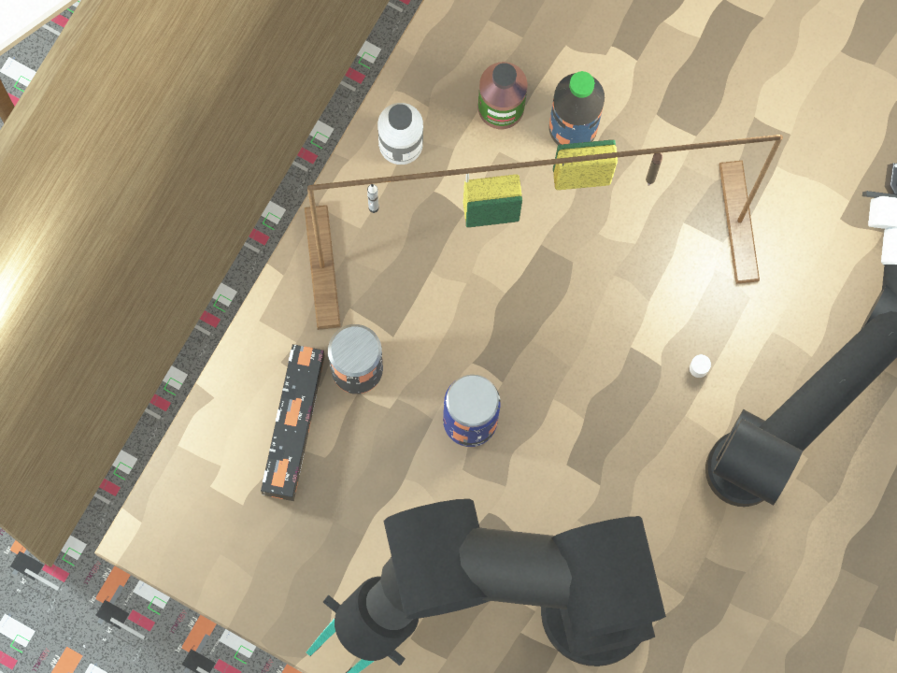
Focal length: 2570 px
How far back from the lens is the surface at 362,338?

The depth at the surface at 362,338 is 3.15 m.

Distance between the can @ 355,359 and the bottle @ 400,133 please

The bottle @ 400,133 lies at a distance from the can @ 355,359 of about 0.30 m.

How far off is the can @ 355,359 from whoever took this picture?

The depth of the can @ 355,359 is 3.15 m.

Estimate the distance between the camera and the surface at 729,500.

From the look of it, the surface at 729,500 is 3.21 m from the camera.

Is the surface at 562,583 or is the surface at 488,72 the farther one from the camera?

As for the surface at 562,583 and the surface at 488,72, the farther away is the surface at 488,72.

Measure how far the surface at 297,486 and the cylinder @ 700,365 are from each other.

Taking depth into account, the surface at 297,486 and the cylinder @ 700,365 are 0.53 m apart.

